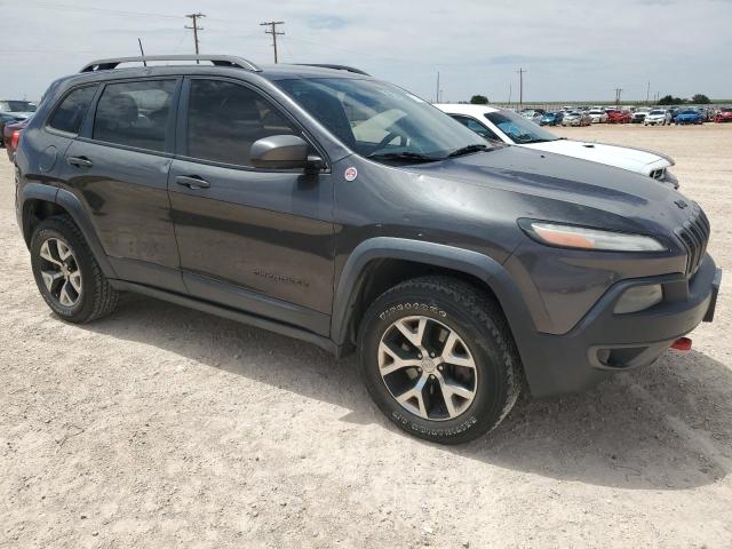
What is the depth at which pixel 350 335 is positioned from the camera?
3.24 meters

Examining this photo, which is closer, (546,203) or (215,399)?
(546,203)

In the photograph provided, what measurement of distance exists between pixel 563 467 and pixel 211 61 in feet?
9.68

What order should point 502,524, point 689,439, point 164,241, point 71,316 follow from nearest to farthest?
point 502,524, point 689,439, point 164,241, point 71,316

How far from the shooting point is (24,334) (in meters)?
4.43

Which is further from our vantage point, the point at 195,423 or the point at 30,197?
the point at 30,197

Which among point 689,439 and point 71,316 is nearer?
point 689,439

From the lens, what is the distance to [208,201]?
138 inches

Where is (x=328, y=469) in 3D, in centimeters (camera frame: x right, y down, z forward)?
(-17, 89, 287)

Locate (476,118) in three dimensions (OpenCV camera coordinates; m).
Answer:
(1.43, -2.02, 8.13)

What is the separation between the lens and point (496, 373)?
2756mm

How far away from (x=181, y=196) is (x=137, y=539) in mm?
1908

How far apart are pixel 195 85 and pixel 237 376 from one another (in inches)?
68.6

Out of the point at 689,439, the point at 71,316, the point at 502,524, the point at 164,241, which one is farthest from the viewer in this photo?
the point at 71,316

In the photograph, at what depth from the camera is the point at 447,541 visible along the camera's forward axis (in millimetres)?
2410

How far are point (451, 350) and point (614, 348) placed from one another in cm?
70

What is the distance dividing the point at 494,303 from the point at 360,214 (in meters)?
0.76

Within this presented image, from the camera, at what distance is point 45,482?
109 inches

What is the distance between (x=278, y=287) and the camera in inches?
133

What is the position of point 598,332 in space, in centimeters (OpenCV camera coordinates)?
(96, 24, 258)

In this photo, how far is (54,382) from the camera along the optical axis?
371 centimetres

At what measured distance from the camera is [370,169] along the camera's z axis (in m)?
3.02

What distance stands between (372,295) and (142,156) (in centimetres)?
172
